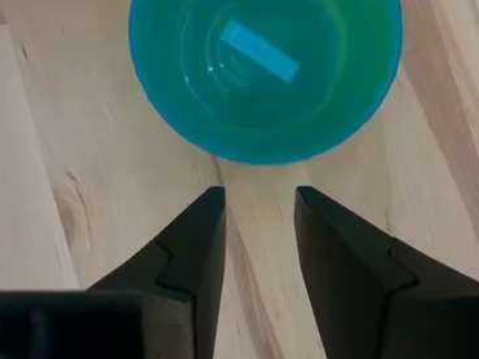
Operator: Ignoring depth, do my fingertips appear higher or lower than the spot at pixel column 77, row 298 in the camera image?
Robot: higher
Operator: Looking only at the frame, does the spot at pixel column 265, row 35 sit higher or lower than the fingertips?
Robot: higher
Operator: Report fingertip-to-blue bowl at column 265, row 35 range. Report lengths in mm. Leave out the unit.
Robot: 136
